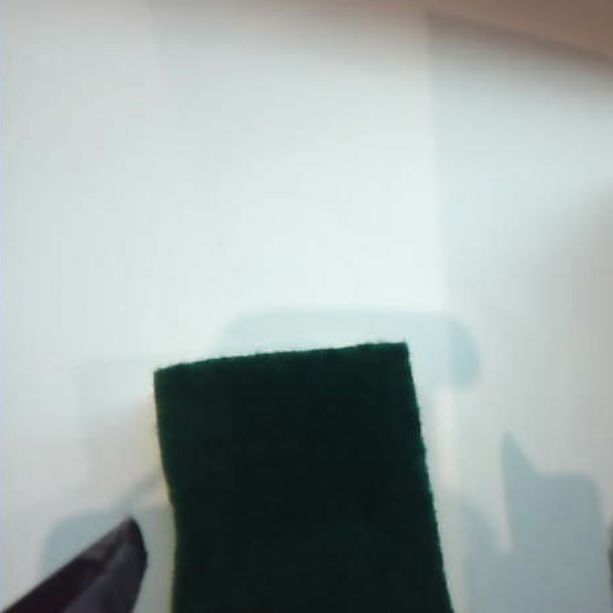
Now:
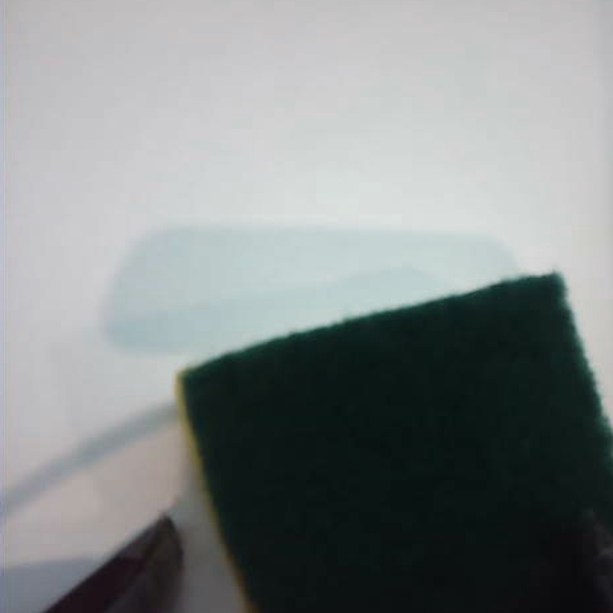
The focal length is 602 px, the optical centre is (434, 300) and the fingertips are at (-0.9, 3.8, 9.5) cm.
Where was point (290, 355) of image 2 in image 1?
[219, 370]
